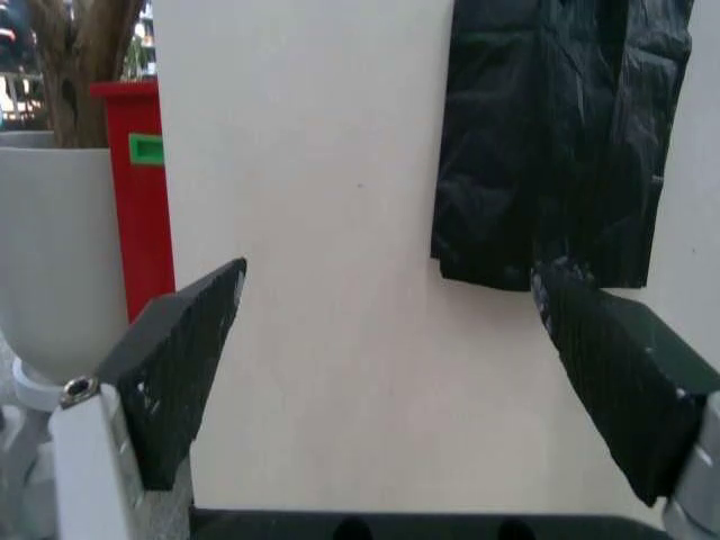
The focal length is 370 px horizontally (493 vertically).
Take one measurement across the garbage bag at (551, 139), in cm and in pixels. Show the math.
Physical span: about 28.4 cm
Edges: (443, 129), (666, 151)
Apparent span = sqrt((666 - 443)^2 + (151 - 129)^2) = 224 px
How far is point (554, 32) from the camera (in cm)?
41.7
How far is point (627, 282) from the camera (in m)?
0.49
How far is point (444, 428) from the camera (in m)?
0.60
